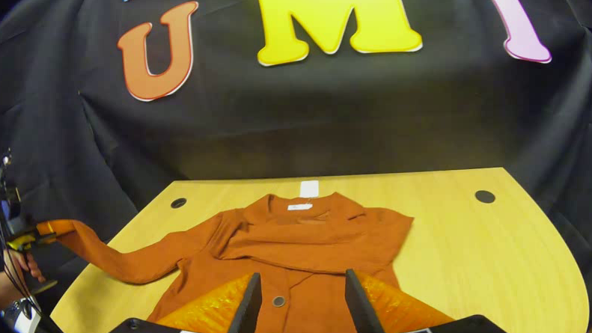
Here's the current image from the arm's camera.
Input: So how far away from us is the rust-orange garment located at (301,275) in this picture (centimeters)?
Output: Looks like 36.2 centimeters.
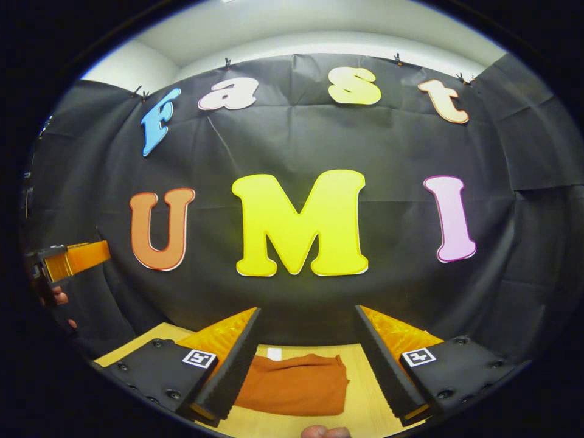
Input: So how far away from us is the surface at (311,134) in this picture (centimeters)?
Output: Looks like 53.0 centimeters.
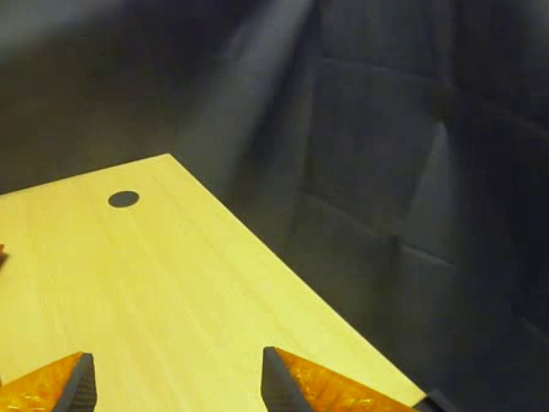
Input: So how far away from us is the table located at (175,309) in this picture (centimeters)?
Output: Looks like 43.5 centimeters.
